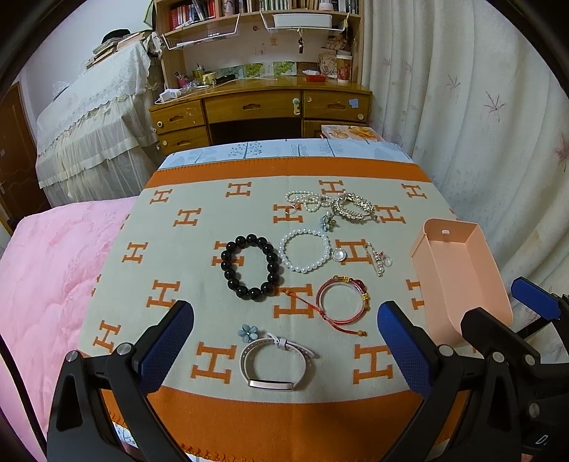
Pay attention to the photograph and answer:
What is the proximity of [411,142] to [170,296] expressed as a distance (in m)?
0.842

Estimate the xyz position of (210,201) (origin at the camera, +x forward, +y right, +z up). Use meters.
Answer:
(0.379, -0.132, 0.073)

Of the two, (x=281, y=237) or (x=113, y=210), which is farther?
(x=113, y=210)

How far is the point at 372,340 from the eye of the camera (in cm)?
21.1

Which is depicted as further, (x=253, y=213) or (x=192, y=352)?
(x=253, y=213)

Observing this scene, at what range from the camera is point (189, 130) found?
3.296ft

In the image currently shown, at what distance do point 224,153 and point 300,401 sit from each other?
1.742ft

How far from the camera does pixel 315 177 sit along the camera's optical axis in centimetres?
40.9

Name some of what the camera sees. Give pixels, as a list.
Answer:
- white band [276,363]

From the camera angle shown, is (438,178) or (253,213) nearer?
(253,213)

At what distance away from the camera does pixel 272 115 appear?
0.955 metres

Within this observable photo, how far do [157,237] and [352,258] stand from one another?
1.016 ft

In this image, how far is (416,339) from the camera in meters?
0.072

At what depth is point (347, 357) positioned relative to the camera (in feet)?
0.661

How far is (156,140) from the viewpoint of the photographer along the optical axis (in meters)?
1.061

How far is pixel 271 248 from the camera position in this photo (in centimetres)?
29.1

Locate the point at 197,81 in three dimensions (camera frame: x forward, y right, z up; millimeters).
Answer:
(1080, -565, 1052)

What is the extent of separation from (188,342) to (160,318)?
2.08 inches
